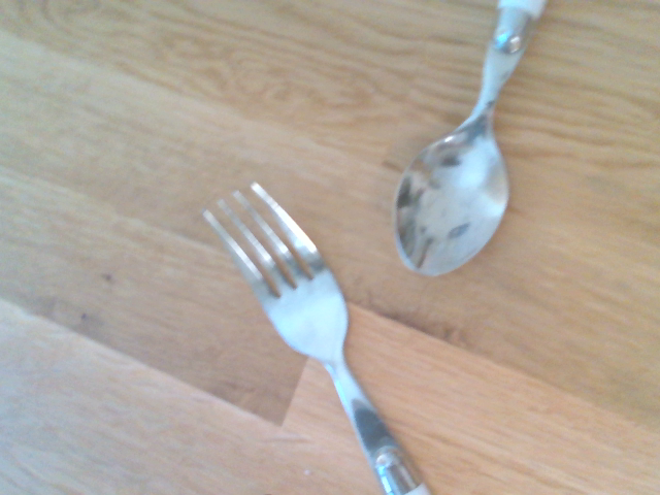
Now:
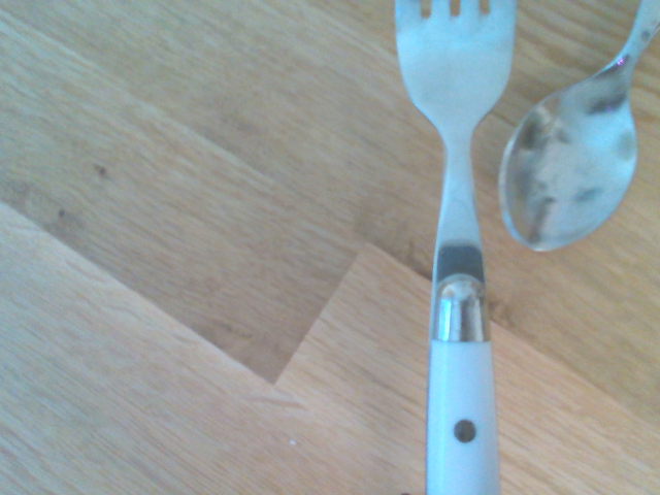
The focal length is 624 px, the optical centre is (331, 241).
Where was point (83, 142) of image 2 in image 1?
[88, 256]
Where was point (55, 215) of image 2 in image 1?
[78, 318]
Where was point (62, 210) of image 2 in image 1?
[83, 314]
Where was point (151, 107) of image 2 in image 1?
[135, 217]
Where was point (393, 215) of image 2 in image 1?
[350, 269]
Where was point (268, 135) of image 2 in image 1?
[234, 222]
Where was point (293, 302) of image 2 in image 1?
[282, 357]
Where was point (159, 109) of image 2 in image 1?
[142, 217]
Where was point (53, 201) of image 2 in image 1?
[75, 308]
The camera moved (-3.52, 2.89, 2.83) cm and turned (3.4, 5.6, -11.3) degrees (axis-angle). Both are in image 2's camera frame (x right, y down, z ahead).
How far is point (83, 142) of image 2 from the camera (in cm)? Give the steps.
Match in image 1: (88, 256)
Lens distortion: small
Corrected for the turn = (88, 256) rotated by (-3.4, -5.6, 11.3) degrees = (13, 238)
Shift in y = 238 - 142 = 96 px
Pixels from centre = 238 - 241 = -3 px
Depth = (focal length * move down - pixels from centre * move ahead) / shift = (624 * 2.89 - (-3) * 2.83) / 96 = (1803.36 - (-8.49)) / 96 = 1811.85 / 96 = 18.9 cm
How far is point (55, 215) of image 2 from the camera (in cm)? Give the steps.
Match in image 1: (78, 318)
Lens distortion: small
Corrected for the turn = (78, 318) rotated by (-3.4, -5.6, 11.3) degrees = (-13, 300)
Shift in y = 300 - 215 = 85 px
Pixels from centre = 300 - 241 = 59 px
Depth = (focal length * move down - pixels from centre * move ahead) / shift = (624 * 2.89 - 59 * 2.83) / 85 = (1803.36 - 166.97) / 85 = 1636.39 / 85 = 19.3 cm
